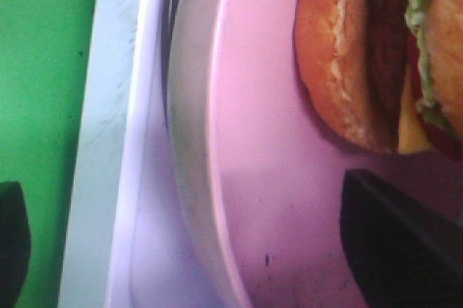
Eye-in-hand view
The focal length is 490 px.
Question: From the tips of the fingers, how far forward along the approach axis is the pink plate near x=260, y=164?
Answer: 6.2 cm

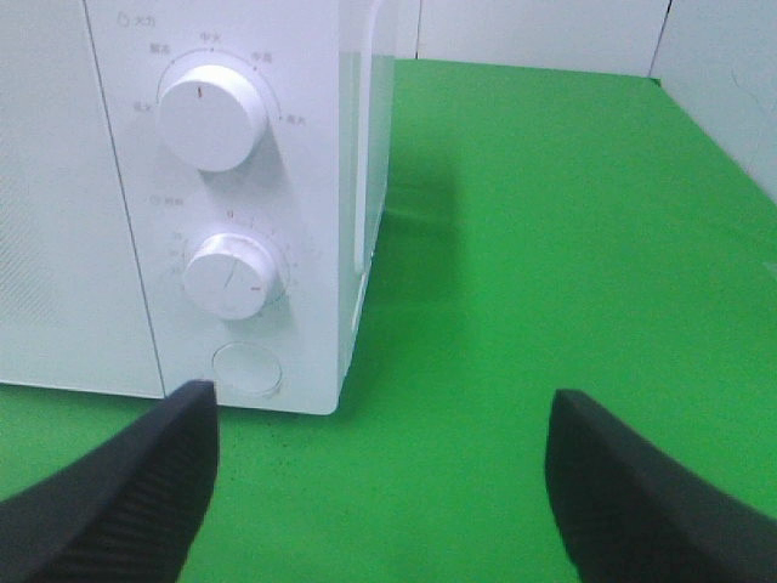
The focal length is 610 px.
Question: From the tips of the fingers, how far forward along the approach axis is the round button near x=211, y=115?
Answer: 13.1 cm

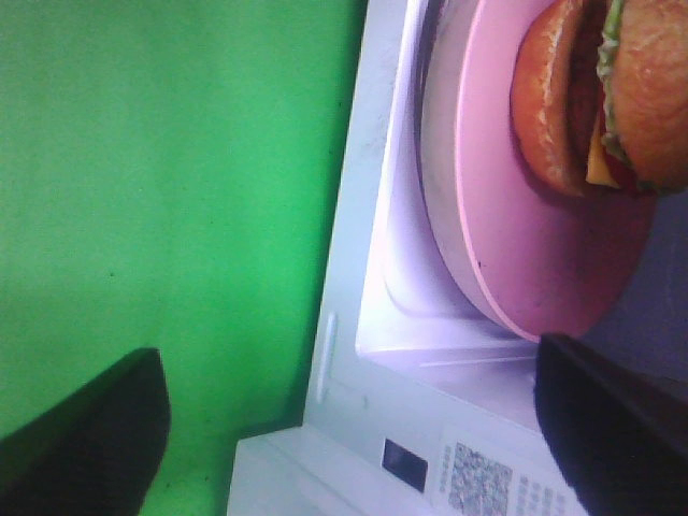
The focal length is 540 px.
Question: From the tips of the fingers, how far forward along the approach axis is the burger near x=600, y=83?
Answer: 14.5 cm

